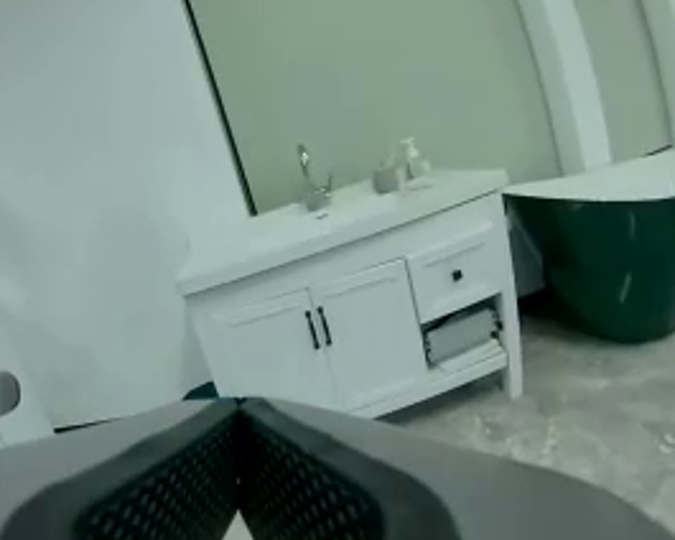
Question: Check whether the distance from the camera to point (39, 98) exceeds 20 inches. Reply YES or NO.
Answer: YES

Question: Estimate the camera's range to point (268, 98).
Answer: 151.1 centimetres

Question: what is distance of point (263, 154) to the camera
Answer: 156.2 centimetres

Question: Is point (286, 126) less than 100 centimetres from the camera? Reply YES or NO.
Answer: NO

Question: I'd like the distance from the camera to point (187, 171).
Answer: 138.2 centimetres

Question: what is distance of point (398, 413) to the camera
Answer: 145.8 centimetres

